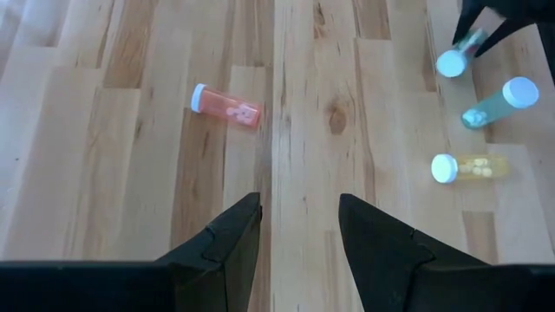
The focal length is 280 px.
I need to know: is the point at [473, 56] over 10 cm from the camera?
Yes.
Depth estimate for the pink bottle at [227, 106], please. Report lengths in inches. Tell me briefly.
From where the picture was taken, the pink bottle at [227, 106] is about 10.5 in away.
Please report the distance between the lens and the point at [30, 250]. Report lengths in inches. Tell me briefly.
The distance from the camera to the point at [30, 250] is 9.1 in.
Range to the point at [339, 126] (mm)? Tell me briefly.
Measured from the camera, the point at [339, 126] is 281 mm away.
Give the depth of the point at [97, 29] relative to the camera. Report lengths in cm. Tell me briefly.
The point at [97, 29] lies at roughly 29.3 cm from the camera.
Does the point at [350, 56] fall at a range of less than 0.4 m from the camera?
Yes.
